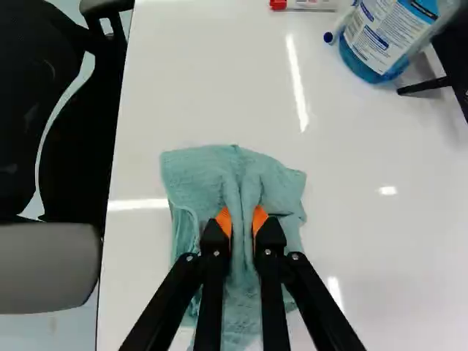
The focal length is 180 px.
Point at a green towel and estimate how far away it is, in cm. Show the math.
Location: (207, 178)
Edge pixels: (230, 145), (253, 338)
Size in pixels = √((253 − 230)² + (338 − 145)²) = 194 px
Real size ≈ 17.7 cm
Distance from the camera = focal length × real size ÷ size in pixels = 180 × 17.7 ÷ 194 = 16.4 cm
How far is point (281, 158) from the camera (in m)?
0.234
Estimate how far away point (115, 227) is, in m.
0.209
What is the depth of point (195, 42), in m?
0.285
